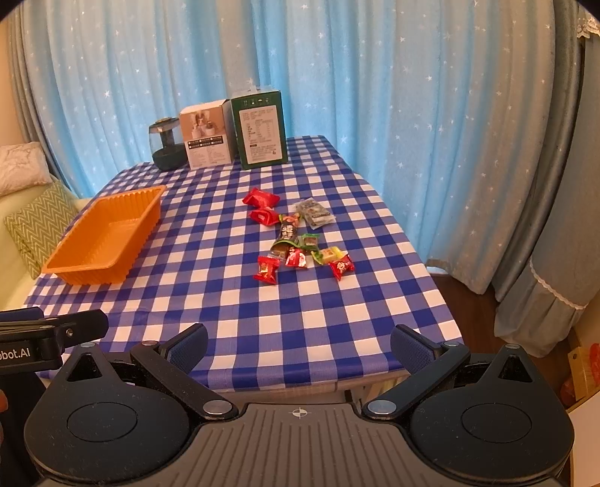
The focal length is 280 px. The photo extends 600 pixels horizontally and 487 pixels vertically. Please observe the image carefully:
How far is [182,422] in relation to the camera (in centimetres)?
5.0

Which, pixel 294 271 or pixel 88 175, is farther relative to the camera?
pixel 88 175

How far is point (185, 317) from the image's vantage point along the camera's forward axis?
0.365 m

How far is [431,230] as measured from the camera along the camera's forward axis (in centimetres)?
117.9

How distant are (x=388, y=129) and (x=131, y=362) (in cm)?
104.7

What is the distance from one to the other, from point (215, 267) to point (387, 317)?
275 millimetres

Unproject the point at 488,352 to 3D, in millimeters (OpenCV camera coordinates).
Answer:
(867, 426, 1026)

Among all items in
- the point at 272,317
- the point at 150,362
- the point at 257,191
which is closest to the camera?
the point at 150,362

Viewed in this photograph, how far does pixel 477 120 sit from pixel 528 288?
724 millimetres

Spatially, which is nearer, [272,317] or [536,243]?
[272,317]

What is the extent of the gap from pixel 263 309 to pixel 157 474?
13.22 inches

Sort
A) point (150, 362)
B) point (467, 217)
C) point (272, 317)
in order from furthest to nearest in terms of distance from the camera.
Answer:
point (467, 217) > point (272, 317) > point (150, 362)

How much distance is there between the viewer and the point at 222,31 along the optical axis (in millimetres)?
670

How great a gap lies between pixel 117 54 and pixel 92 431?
4.470 ft

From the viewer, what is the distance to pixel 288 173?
680 millimetres

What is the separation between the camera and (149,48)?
2.479ft

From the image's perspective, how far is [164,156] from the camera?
30.23 inches

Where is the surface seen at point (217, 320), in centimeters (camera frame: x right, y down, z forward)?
(-10.8, 8.1, 35.9)

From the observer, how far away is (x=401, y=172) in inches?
39.26

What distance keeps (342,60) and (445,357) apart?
1022mm

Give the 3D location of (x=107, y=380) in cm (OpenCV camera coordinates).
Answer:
(-5.2, 3.3, 5.8)

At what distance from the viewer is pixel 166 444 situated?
0.042 meters

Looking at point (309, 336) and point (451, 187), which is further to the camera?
point (451, 187)
